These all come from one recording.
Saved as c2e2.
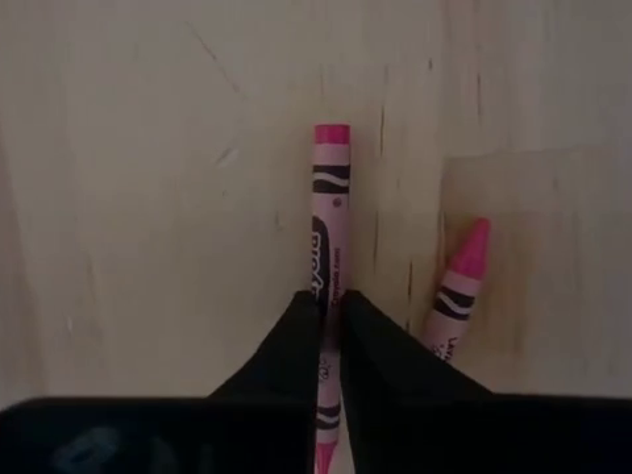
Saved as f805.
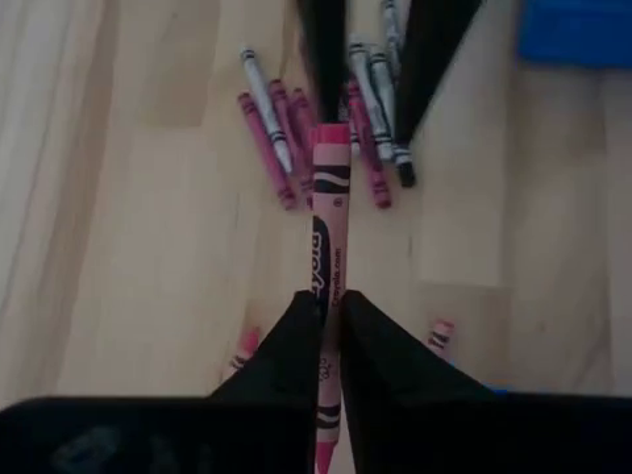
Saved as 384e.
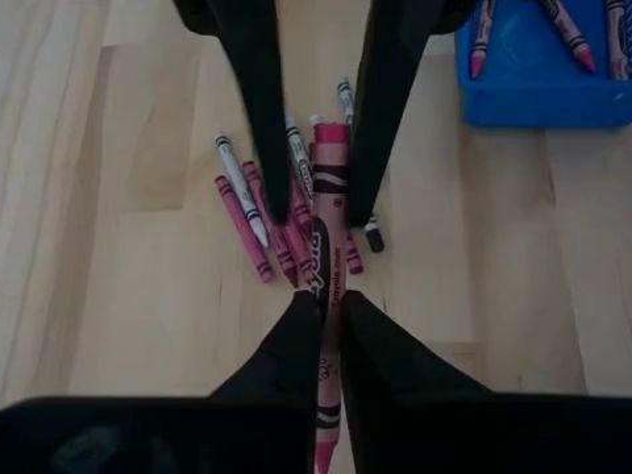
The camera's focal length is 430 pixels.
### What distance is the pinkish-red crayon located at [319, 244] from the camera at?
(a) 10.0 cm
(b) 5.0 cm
a

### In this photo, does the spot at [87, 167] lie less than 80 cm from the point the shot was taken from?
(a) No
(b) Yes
b

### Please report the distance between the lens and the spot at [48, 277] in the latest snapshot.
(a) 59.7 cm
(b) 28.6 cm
b

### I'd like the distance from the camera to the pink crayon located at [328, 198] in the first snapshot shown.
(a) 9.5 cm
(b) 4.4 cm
a

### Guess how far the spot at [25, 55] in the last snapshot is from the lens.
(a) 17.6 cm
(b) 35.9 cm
b

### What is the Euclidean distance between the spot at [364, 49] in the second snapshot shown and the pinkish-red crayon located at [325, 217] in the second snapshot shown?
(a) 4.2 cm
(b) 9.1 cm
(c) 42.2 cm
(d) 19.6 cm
d

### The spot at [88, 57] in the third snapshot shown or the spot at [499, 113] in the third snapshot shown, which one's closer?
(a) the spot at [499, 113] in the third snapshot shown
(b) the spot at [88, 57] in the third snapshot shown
a

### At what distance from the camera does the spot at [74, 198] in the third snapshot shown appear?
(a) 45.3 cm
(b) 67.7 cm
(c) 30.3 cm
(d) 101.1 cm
c

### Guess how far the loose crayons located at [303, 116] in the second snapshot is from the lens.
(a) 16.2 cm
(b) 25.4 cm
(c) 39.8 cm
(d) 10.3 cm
b

